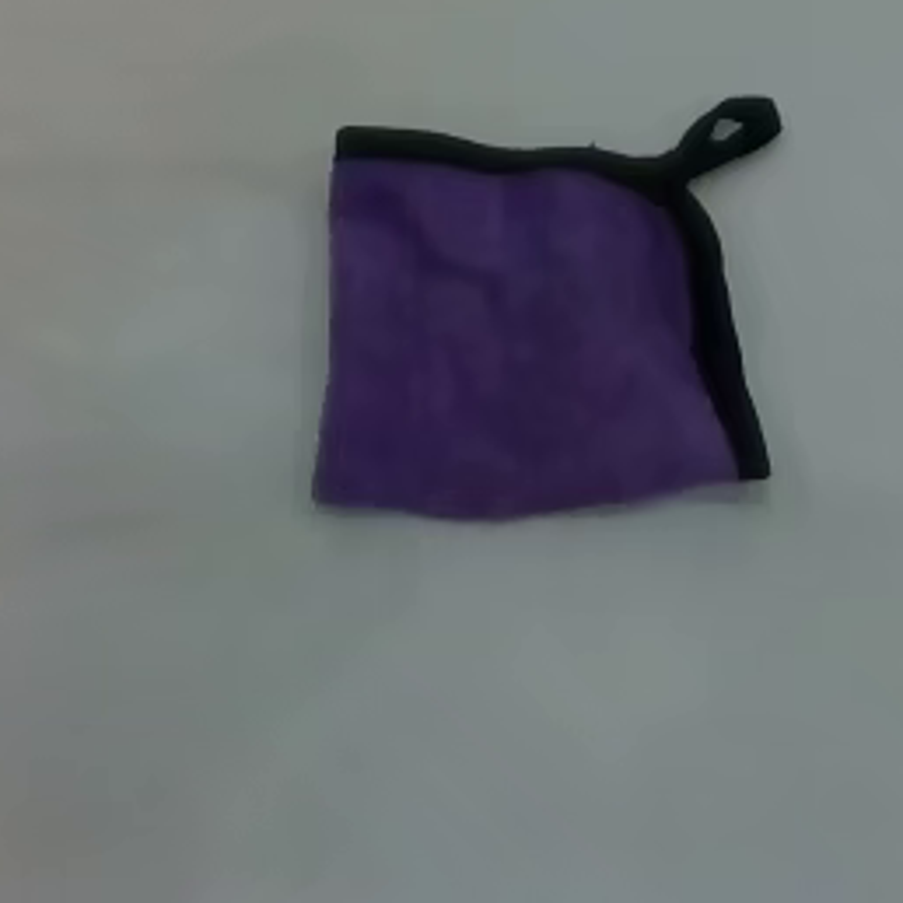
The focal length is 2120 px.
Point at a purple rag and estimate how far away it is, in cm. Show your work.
Pixel: (537, 355)
Edge pixels: (335, 300), (730, 313)
Size in the image = √((730 - 335)² + (313 - 300)²) = 395 px
Actual size ≈ 10.6 cm
Distance from the camera = focal length · actual size / size in the image = 2120 · 10.6 / 395 = 56.9 cm
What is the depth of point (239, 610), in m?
0.536
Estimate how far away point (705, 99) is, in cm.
62.0
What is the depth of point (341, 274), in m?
0.575
